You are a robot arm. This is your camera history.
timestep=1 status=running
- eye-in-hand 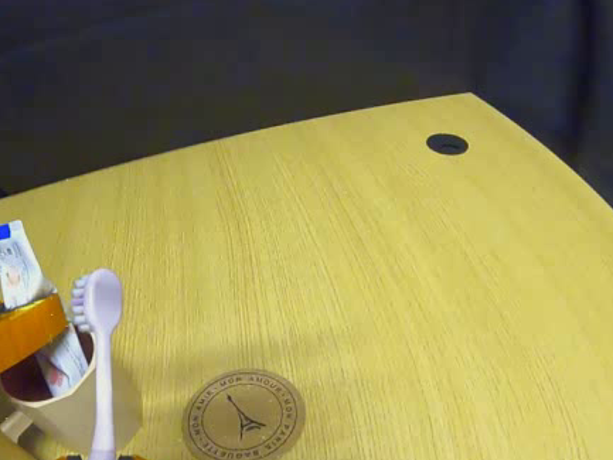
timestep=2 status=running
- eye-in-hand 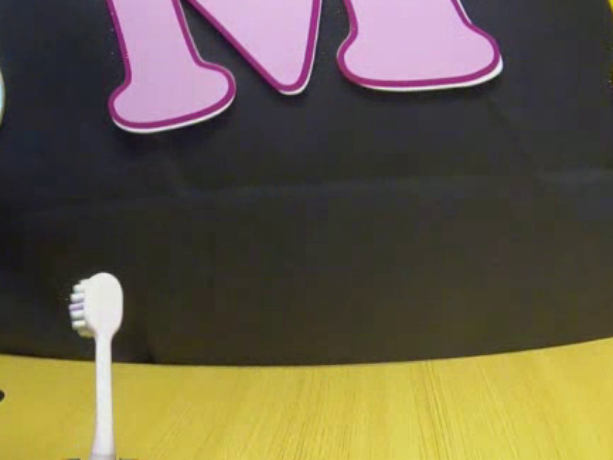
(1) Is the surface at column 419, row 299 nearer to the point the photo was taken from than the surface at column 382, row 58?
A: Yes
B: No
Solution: B
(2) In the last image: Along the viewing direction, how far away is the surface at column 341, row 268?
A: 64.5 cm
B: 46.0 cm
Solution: B
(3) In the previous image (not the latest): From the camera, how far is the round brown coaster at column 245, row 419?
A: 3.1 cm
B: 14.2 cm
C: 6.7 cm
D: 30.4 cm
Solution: D
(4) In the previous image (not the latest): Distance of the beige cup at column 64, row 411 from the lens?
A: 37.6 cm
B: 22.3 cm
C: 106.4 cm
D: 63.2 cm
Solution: B
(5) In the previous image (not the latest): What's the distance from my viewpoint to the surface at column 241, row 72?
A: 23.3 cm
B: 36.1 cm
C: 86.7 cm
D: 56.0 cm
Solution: D
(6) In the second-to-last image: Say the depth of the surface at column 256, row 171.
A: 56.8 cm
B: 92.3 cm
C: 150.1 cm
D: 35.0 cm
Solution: A
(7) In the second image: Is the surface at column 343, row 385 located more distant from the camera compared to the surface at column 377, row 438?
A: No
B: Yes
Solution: B
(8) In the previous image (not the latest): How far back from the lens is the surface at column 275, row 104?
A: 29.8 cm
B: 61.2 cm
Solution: B
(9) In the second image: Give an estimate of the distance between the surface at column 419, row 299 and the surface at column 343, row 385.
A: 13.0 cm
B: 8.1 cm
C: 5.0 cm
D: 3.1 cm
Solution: A
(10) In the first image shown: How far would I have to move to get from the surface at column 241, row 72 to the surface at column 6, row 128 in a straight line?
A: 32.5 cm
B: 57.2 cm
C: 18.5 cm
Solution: A
